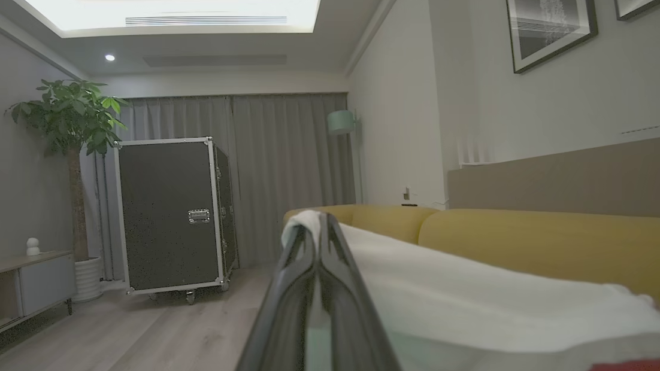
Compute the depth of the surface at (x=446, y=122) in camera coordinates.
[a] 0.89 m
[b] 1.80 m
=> b
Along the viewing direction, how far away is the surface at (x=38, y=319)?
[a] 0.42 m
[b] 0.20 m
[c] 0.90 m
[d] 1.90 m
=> d
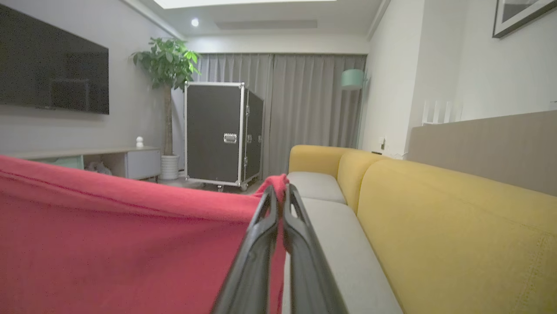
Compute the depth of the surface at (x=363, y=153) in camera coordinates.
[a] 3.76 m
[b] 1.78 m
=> b
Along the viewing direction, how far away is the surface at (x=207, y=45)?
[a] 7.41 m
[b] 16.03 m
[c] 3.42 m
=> c
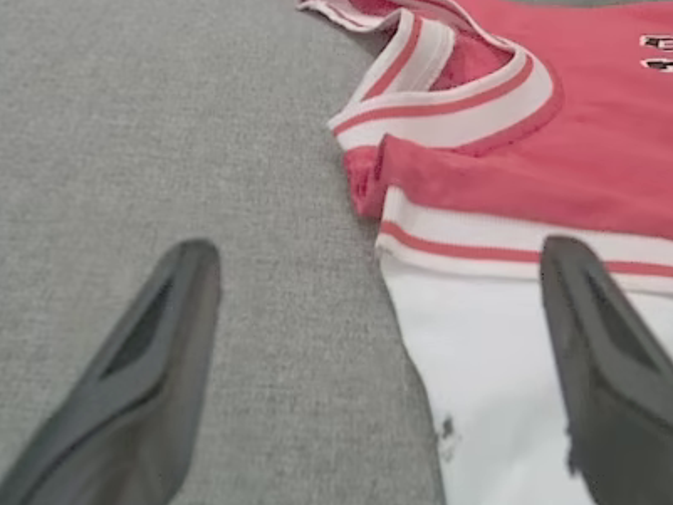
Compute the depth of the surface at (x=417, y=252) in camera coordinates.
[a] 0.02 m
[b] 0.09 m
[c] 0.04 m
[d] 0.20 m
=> d
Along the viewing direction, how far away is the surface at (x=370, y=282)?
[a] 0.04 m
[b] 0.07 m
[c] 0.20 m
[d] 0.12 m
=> c
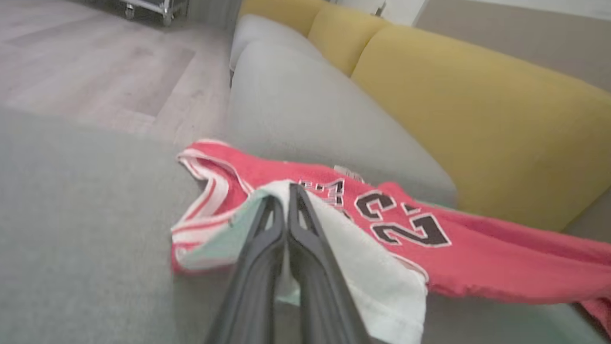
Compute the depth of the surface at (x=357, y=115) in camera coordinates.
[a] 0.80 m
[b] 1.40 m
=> a
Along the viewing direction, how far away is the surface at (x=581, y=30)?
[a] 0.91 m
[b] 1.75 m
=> a
